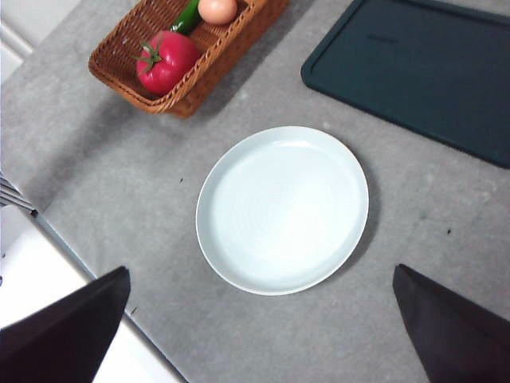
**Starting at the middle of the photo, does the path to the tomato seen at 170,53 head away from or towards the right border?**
away from

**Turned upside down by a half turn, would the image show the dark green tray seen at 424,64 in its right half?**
no

